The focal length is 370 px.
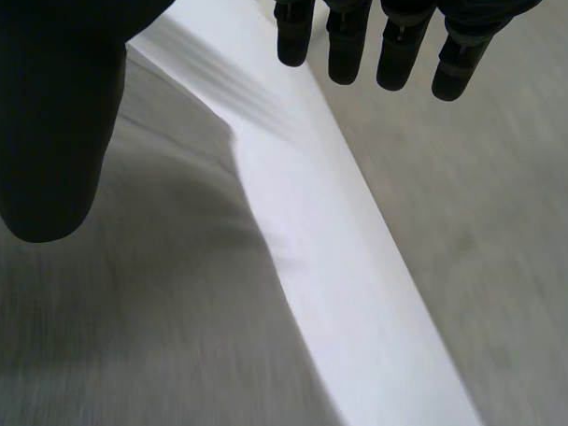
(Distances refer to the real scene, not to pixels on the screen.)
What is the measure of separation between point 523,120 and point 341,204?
13.92 inches

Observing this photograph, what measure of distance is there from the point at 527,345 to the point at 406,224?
262 millimetres

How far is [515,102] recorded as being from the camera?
2.045 ft

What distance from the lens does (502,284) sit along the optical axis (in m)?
0.587

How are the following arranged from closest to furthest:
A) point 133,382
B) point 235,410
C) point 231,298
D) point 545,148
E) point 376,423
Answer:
point 133,382 → point 235,410 → point 231,298 → point 376,423 → point 545,148

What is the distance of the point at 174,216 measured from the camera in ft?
0.797

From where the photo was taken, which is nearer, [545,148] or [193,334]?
[193,334]

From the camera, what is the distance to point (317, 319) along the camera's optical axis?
31.9 centimetres

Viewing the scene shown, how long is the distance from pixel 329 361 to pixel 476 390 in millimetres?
414

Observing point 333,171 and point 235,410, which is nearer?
point 235,410

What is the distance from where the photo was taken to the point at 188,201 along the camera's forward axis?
10.33 inches

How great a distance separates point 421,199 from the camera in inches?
26.90

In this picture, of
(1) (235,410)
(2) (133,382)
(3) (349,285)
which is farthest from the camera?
(3) (349,285)

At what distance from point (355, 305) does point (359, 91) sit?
1.812 ft

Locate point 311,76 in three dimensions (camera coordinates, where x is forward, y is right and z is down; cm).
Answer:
(83.1, 6.2, -30.9)

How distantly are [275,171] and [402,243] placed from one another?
380mm

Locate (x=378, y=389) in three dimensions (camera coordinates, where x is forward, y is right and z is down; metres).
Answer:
(0.349, 0.090, 0.167)

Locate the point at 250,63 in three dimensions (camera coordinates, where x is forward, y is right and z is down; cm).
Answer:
(51.0, -4.6, -20.7)

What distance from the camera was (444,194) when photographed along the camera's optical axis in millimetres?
663

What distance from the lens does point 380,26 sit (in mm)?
803

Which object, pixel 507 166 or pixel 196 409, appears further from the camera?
pixel 507 166

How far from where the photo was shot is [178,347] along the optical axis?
0.642 feet

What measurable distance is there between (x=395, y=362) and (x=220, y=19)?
0.494m
